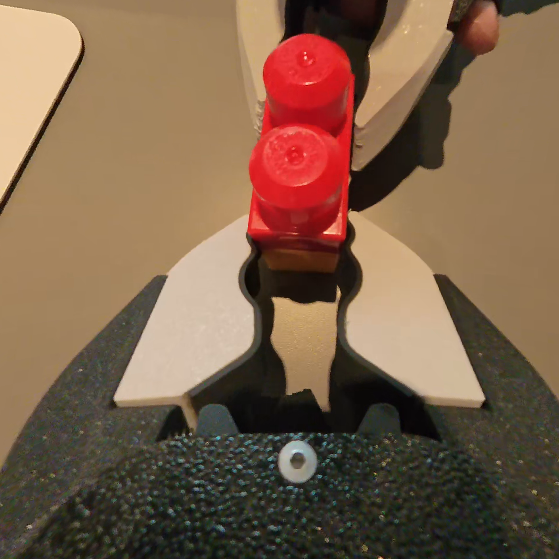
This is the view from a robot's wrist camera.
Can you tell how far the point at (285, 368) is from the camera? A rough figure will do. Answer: That's 15 centimetres.
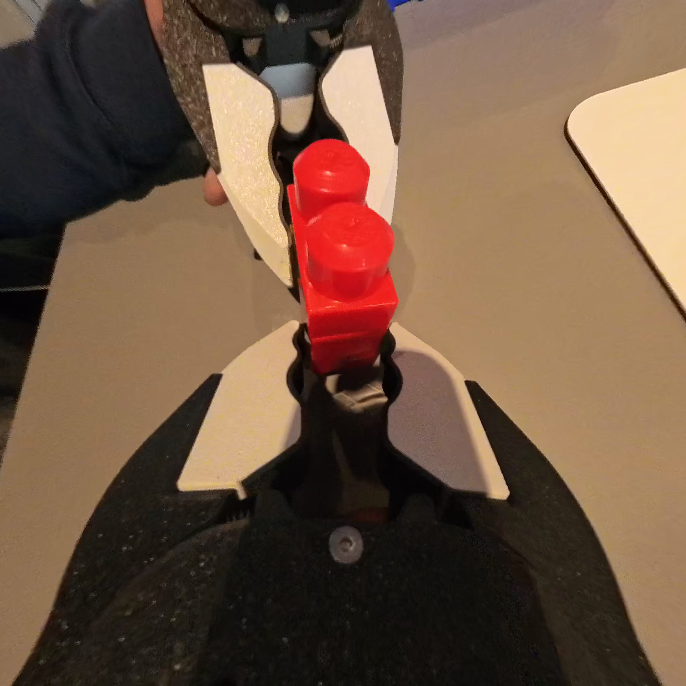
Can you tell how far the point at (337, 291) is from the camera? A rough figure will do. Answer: That's 9 centimetres.
